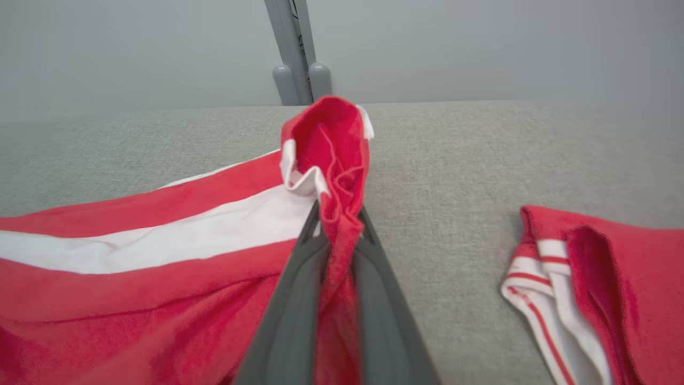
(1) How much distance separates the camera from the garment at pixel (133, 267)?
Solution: 155 mm
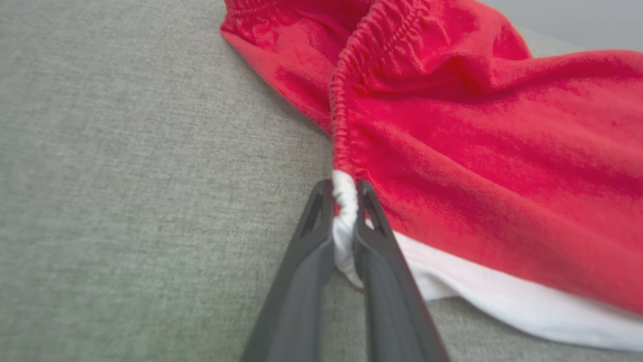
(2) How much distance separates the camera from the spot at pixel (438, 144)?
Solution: 118 mm
